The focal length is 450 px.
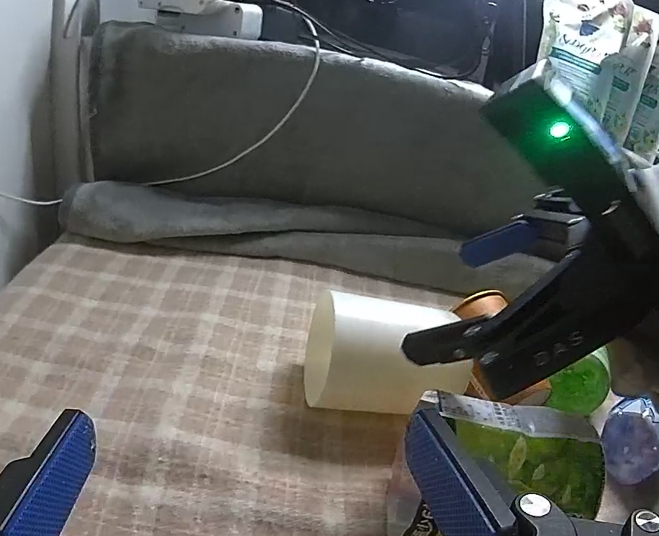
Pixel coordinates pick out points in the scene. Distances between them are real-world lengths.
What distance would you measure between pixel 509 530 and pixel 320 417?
208 mm

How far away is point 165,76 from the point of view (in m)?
0.37

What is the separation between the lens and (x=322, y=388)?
24.7 centimetres

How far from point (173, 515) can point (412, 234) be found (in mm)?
340

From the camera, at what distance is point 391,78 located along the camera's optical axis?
0.39m

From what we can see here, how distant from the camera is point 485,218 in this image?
45.8 cm

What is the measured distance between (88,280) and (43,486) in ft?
0.97

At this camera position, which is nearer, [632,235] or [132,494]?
[632,235]

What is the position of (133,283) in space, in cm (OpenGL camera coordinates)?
(-16.0, -1.1, -33.9)

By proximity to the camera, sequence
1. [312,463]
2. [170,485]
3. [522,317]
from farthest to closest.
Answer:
[312,463] > [170,485] > [522,317]

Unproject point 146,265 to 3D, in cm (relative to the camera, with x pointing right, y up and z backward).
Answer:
(-15.9, 0.4, -36.6)

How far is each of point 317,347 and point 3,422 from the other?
199 millimetres

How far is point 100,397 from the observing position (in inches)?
9.20

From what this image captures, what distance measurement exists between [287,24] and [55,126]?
0.27m

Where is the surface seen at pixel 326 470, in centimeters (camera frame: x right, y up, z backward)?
(0.1, -11.3, -23.3)

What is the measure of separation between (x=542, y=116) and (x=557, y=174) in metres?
0.02

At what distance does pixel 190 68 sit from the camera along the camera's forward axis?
1.226ft

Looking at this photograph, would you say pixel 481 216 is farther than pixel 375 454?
Yes

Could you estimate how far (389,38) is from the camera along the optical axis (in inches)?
43.47

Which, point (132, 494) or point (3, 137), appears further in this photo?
point (3, 137)

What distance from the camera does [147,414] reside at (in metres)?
0.23

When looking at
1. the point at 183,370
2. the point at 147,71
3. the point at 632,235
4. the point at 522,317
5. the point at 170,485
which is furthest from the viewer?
the point at 147,71

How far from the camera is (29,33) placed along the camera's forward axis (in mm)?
306
